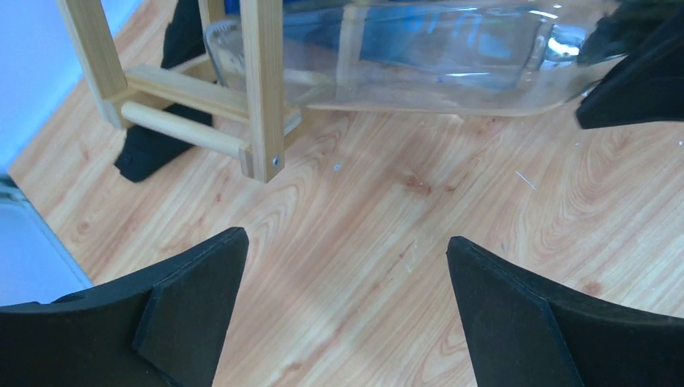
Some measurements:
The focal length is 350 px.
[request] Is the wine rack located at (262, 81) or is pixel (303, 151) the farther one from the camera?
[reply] pixel (303, 151)
